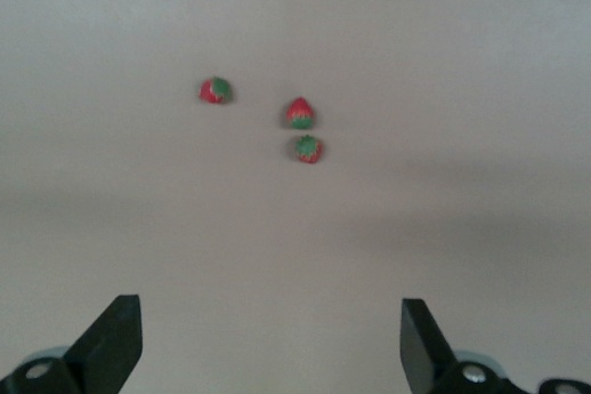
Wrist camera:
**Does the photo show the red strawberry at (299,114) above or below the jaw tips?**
Above.

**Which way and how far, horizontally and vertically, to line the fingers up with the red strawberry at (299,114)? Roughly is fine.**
1 cm right, 5 cm up.

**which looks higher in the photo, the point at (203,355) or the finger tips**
The finger tips.

